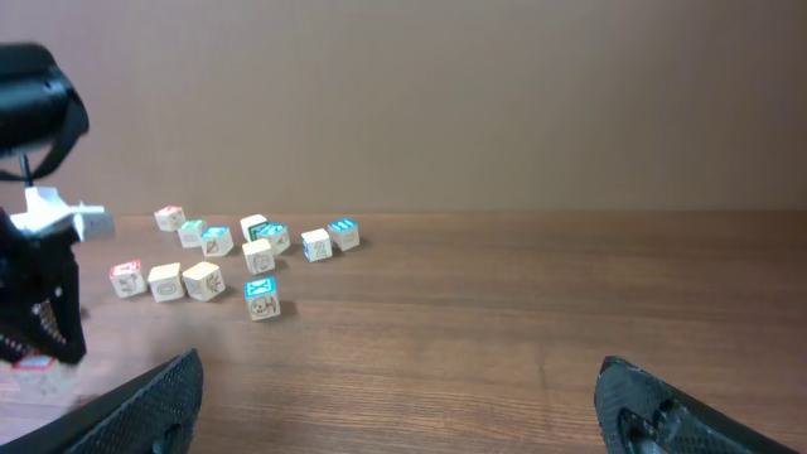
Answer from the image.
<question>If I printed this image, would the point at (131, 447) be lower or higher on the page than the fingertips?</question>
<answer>Lower.</answer>
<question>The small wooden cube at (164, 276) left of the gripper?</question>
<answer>Yes.</answer>
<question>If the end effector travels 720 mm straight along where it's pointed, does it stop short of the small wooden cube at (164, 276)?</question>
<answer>No.</answer>
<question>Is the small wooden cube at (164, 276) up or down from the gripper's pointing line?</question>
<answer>Down.</answer>
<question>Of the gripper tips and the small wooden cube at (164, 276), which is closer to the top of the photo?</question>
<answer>The small wooden cube at (164, 276).</answer>
